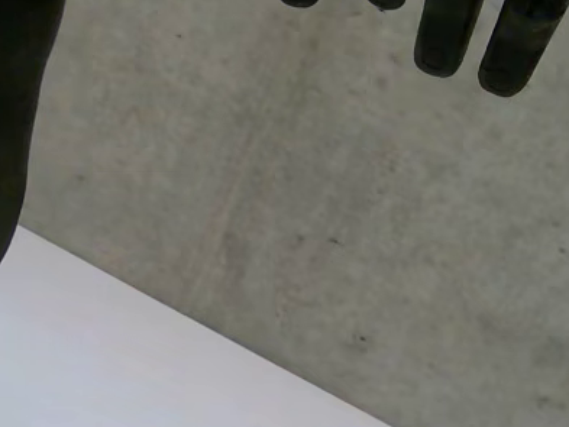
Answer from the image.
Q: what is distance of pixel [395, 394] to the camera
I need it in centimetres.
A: 65.7
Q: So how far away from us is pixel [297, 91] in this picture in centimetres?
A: 66.1
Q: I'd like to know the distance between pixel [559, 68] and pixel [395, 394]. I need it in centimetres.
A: 39.3
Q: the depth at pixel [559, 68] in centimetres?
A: 58.3
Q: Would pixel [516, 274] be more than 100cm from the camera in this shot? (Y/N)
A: N
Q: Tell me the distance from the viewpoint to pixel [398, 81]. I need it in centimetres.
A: 62.8
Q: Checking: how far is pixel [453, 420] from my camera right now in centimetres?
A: 64.2
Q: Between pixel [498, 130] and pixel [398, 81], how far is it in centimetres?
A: 11.8
